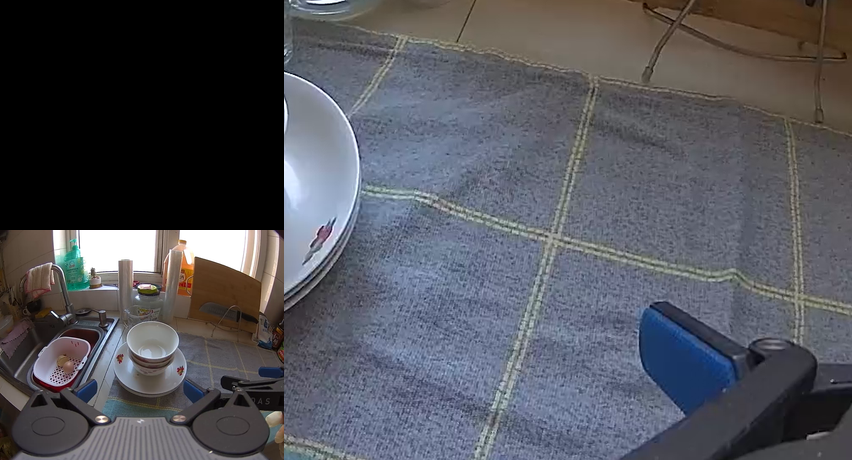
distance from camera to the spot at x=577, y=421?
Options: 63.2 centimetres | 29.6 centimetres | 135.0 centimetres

29.6 centimetres

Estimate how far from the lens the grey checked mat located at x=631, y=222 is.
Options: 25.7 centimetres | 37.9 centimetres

37.9 centimetres

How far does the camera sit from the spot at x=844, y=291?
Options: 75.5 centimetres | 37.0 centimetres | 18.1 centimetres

37.0 centimetres

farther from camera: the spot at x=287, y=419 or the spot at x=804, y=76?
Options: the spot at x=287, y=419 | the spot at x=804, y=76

the spot at x=804, y=76

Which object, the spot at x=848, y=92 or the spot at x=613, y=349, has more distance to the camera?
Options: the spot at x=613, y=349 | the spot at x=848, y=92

the spot at x=848, y=92

